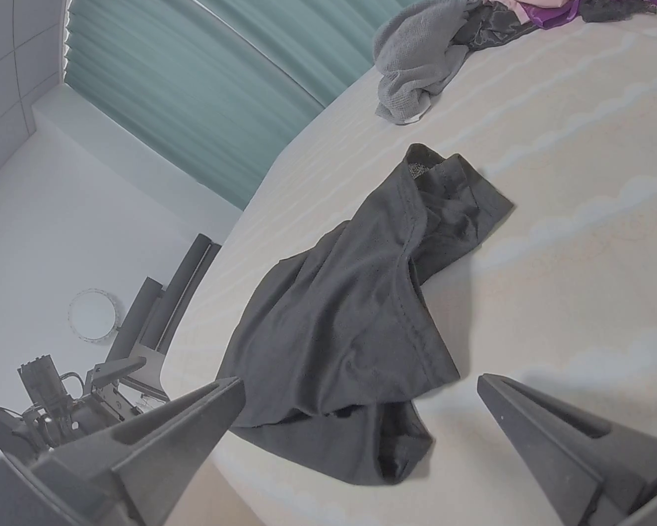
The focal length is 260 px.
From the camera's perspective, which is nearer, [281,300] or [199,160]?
[281,300]

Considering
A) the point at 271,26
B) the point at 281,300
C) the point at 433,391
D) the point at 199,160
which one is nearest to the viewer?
the point at 433,391

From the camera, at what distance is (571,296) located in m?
0.090

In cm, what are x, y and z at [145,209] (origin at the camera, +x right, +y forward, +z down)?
(-185.7, 228.3, -51.9)

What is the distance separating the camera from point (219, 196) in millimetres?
2674

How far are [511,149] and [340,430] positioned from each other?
23.6 cm

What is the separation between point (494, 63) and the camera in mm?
234

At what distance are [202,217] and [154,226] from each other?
1.639 ft

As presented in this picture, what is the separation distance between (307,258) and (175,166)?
2.865 metres

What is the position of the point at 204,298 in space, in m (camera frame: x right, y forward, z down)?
(-0.422, 0.837, 0.120)

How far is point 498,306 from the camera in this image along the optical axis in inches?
4.72

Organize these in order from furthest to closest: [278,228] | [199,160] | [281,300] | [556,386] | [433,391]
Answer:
[199,160], [278,228], [281,300], [433,391], [556,386]

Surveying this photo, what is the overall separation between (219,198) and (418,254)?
2.895 m

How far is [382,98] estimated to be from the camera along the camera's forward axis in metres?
0.317

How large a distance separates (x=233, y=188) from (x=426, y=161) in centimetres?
269.1

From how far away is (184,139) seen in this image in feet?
6.958

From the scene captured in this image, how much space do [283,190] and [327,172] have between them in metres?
0.297

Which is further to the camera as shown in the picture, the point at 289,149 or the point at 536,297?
the point at 289,149

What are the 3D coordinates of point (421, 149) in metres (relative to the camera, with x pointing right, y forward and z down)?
(0.070, 0.179, -0.087)

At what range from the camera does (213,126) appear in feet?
6.374

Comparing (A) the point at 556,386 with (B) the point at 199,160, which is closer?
(A) the point at 556,386

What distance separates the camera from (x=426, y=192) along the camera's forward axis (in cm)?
16.8

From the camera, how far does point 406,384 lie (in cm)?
12.4
